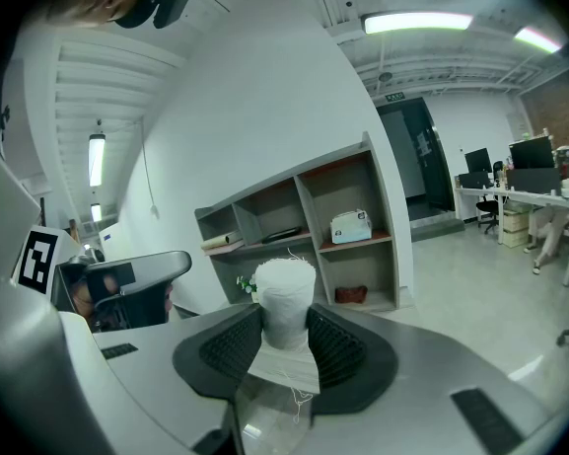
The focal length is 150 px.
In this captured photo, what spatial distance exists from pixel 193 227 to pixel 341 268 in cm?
100.2

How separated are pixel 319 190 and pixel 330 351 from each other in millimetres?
554

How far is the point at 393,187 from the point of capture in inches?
17.66

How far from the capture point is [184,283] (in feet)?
4.285

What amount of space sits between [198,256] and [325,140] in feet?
3.684

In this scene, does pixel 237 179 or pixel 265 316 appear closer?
pixel 265 316

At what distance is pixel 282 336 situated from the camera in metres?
0.097

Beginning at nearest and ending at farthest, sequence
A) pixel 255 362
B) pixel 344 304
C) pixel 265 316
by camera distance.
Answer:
pixel 265 316 < pixel 255 362 < pixel 344 304

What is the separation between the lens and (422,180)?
254.6 cm

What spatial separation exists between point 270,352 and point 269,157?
0.766m

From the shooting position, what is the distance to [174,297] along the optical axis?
5.241 ft

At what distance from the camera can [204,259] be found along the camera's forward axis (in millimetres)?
1020

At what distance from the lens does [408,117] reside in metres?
2.241

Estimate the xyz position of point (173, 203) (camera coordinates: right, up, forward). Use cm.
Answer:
(-92.7, 19.8, 107.1)

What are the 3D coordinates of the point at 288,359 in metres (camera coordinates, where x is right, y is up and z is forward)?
(0.010, -0.410, 0.370)

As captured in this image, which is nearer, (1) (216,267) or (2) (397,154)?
(1) (216,267)

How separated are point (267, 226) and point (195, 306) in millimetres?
1354

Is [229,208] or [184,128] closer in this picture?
[229,208]

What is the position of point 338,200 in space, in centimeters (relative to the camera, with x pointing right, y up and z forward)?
(20.8, 10.3, 54.5)

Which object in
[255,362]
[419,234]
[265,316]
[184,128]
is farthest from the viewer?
[419,234]

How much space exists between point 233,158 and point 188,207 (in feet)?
1.777

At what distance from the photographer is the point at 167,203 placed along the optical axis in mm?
1124

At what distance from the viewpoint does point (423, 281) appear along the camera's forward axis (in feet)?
3.806
